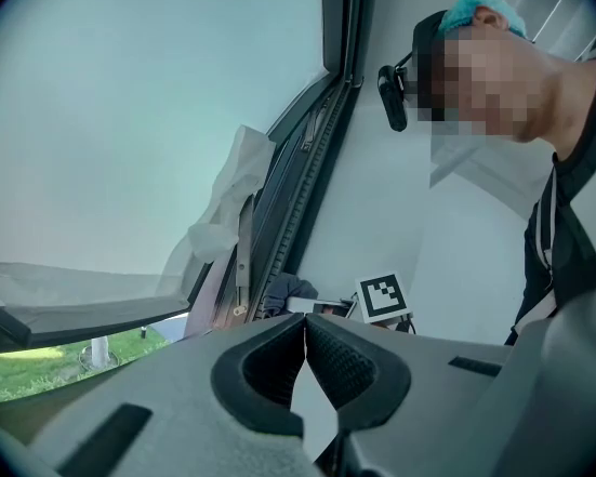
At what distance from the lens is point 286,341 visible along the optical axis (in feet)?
0.275

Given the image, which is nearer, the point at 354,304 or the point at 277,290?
the point at 354,304

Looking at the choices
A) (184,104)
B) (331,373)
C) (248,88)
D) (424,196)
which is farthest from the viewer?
(424,196)

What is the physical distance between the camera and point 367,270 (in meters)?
0.326

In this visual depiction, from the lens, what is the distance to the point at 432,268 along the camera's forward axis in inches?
11.69

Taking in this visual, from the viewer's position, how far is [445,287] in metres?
0.280

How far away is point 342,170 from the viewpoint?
0.382 metres

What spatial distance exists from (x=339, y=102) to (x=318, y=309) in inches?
20.56

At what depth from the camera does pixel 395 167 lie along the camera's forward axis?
0.363m

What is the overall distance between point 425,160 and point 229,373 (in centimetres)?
55.4

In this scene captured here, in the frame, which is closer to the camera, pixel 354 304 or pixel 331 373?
pixel 331 373

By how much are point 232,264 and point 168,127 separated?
29.2cm

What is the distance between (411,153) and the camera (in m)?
0.364

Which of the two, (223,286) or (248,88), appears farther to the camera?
(223,286)

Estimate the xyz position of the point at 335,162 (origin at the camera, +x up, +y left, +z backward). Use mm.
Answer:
(193, -96, -385)

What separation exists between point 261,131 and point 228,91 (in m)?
0.131

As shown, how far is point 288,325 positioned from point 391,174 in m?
0.419

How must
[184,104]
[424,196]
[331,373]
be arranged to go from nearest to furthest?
[331,373] → [184,104] → [424,196]

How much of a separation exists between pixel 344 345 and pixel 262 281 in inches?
10.50

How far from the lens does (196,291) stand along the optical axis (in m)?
0.315

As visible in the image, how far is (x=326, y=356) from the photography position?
8.2 cm

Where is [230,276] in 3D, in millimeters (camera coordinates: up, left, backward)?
(-88, 154, -357)

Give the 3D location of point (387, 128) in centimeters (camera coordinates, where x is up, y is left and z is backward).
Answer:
(32.7, -26.5, -38.7)
